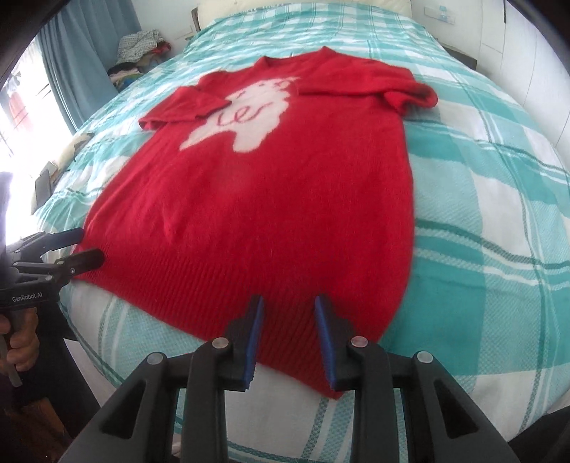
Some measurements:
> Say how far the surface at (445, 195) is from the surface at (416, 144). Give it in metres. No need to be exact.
0.07 m.
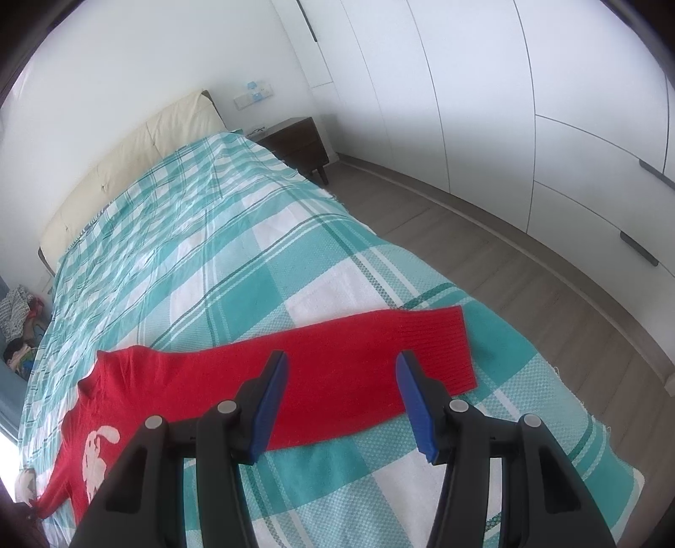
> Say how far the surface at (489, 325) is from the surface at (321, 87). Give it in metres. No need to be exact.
1.72 m.
